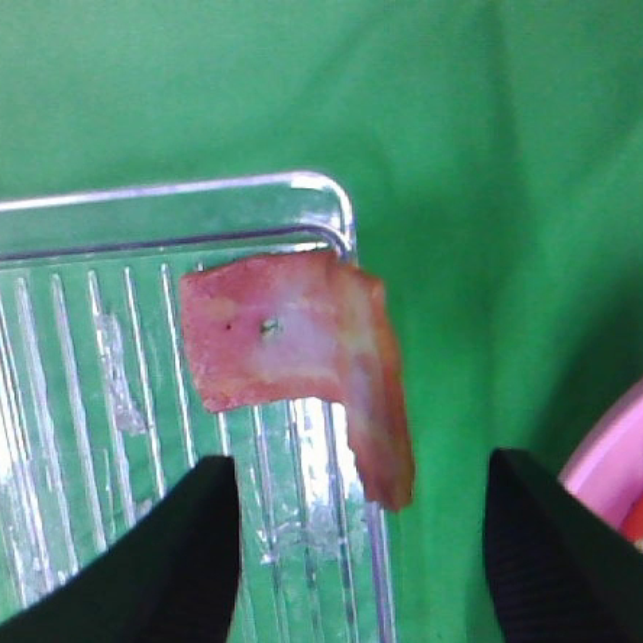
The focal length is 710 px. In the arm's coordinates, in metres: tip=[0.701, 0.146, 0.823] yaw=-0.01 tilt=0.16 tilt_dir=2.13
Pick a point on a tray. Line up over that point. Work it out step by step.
Tray: at (52, 416)
Going straight down, the gripper lands at: (361, 470)
Error right in the picture ~ -0.101 m
Error up in the picture ~ -0.025 m (measured in the arm's xy plane; from this camera angle, the point appears above the landing spot)
Picture right, in the arm's axes = (cos(yaw), sin(yaw)) = (cos(-0.01), sin(-0.01)) = (1.000, -0.010)
Picture up, in the arm's axes = (-sin(yaw), cos(yaw)) = (0.010, 1.000)
Move = error right * picture right + error up * picture up = -0.101 * (1.000, -0.010) + (-0.025) * (0.010, 1.000) = (-0.101, -0.024) m
Goal = tip + move = (0.701, 0.146) + (-0.101, -0.024) = (0.600, 0.122) m
Length of the move = sqrt((-0.101)**2 + (-0.024)**2) = 0.104 m
Lined up before the move (within 0.02 m)? 0.104 >= 0.02, so no
